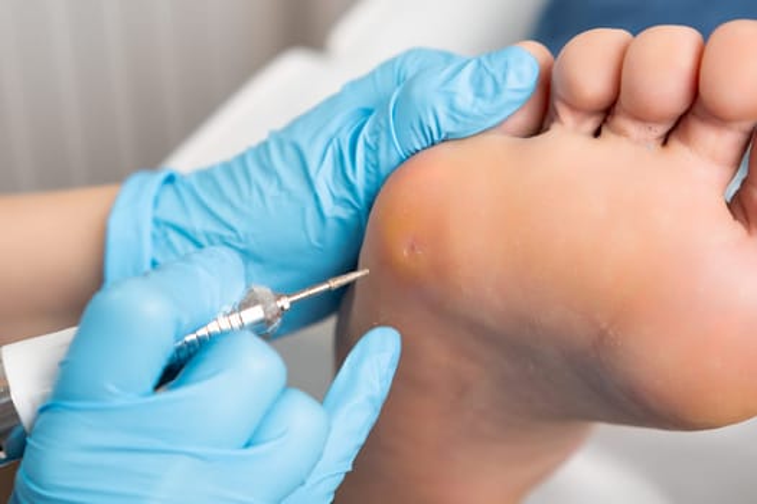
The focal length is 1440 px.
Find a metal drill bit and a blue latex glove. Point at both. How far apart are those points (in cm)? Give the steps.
Metal drill bit: at (320, 288), depth ≈ 29.7 cm
Blue latex glove: at (313, 173), depth ≈ 35.1 cm
Offset across the image ≈ 2.7 cm
Depth offset = 35.1 - 29.7 = 5.4 cm
Total distance = √(offset across the image² + depth offset²) = √(2.7² + 5.4²) = 6.0 cm
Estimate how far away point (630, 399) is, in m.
0.296
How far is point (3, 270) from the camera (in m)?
0.372
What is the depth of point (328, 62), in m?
0.459
